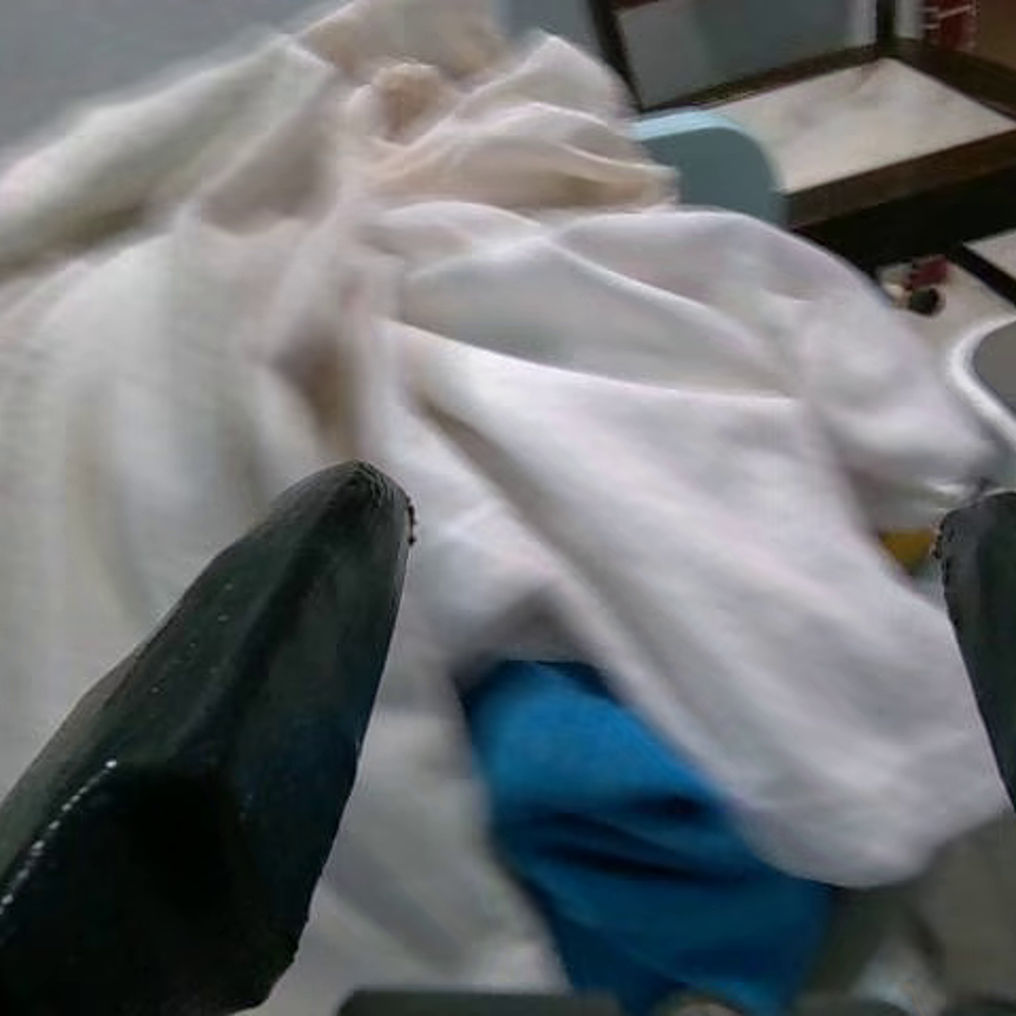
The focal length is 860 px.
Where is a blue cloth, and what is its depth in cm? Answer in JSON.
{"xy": [661, 904], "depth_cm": 13.7}
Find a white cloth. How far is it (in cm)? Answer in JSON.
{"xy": [384, 238], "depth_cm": 17.2}
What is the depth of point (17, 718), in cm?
14.8
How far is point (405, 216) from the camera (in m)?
0.181
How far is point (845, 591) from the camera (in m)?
0.149
